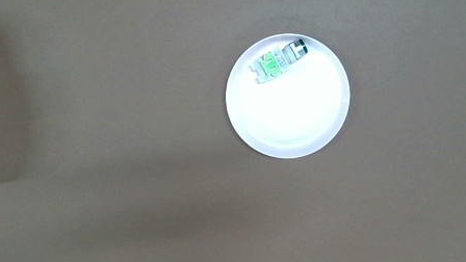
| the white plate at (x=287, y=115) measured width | 185 millimeters |
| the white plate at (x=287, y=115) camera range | 618 millimeters |
